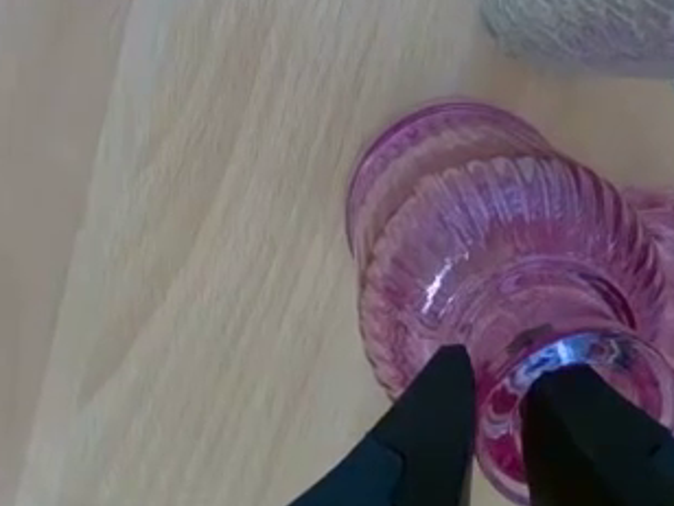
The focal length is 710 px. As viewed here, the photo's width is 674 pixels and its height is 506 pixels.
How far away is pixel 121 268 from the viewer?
0.262m

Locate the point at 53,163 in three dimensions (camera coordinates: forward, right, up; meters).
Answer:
(0.253, -0.095, 0.031)

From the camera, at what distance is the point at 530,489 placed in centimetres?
9.1

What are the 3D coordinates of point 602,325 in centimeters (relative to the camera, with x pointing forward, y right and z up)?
(10.2, 4.0, -1.1)

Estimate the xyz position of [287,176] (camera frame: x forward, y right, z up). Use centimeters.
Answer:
(25.5, -1.7, 2.7)

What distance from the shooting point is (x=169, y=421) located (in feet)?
0.910

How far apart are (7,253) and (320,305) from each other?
11.0 cm

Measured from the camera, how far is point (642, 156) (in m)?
0.257

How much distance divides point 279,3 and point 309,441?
163 mm

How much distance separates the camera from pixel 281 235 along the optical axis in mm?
261

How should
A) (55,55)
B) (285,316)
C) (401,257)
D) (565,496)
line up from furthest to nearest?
(285,316)
(55,55)
(401,257)
(565,496)

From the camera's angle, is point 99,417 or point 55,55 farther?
point 99,417

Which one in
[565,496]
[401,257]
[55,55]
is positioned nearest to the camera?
[565,496]

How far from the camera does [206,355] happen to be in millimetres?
271

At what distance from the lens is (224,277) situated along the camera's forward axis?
26.4cm

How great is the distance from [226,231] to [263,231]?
0.51 inches

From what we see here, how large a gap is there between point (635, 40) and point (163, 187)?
0.571 feet

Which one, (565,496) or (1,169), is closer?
(565,496)

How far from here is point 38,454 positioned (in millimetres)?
279

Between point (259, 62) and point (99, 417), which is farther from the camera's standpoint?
point (99, 417)

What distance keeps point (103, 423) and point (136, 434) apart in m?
0.013

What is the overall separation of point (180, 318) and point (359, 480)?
0.692 ft

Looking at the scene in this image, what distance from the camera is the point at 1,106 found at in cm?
24.9
